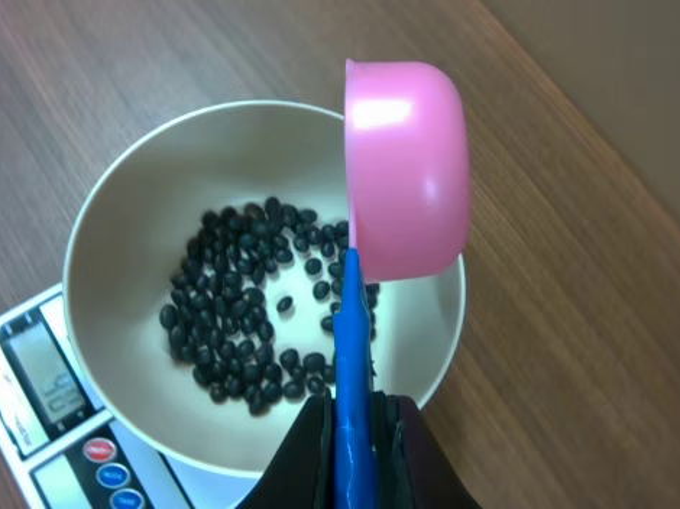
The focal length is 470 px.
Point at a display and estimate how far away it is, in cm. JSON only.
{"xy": [32, 344], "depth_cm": 24.3}
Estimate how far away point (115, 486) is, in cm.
22.8
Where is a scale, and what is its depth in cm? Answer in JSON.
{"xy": [84, 464], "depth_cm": 22.9}
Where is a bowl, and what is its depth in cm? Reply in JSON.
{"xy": [242, 152], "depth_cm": 24.6}
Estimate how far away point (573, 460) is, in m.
0.300
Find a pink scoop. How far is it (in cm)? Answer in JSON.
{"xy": [408, 191], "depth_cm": 12.4}
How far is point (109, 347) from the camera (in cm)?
19.0
